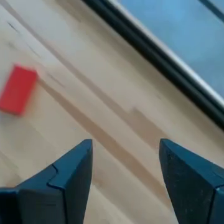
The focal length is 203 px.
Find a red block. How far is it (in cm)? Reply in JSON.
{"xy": [17, 90], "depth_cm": 25.1}
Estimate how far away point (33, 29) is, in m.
0.292
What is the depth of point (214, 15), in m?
1.346
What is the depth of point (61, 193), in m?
0.057
